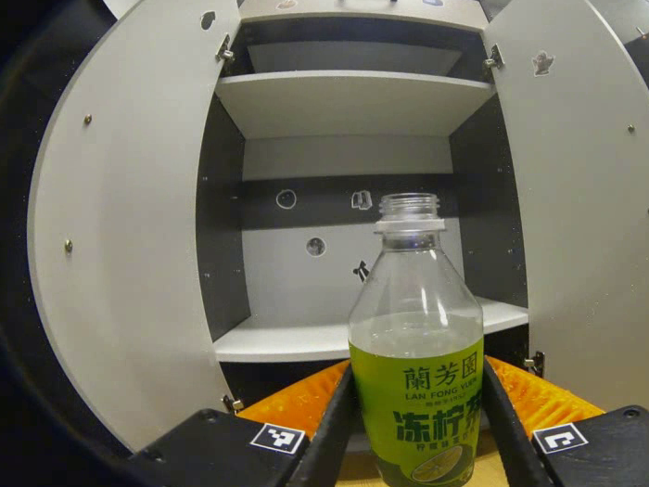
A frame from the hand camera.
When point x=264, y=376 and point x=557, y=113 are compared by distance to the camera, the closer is point x=557, y=113.
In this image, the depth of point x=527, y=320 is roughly 33.7 cm.
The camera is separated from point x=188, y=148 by 31.6 cm.
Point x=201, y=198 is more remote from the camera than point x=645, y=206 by 24.6 cm.
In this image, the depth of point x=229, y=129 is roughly 49.8 cm.
